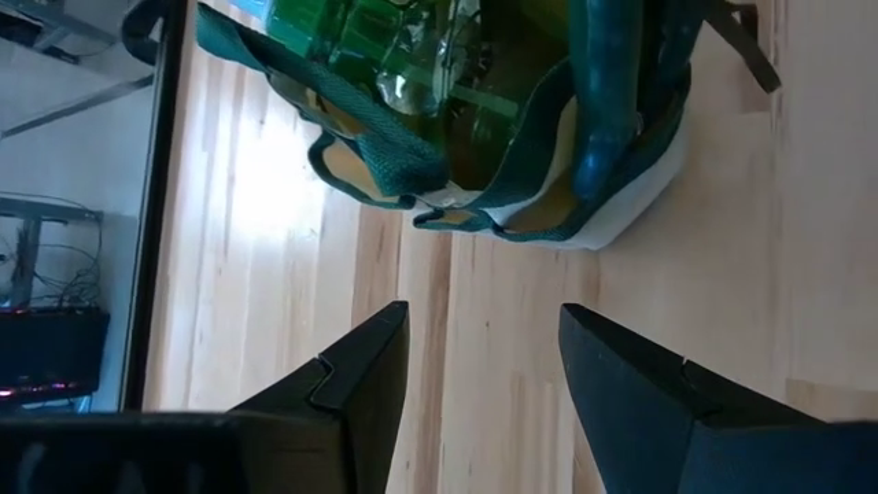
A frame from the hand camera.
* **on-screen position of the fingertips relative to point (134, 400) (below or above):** Above
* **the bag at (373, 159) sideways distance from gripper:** Left 0.032 m
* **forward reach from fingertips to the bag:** 0.047 m
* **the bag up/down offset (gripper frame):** Up 0.034 m
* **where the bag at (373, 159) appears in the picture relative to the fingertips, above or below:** Above
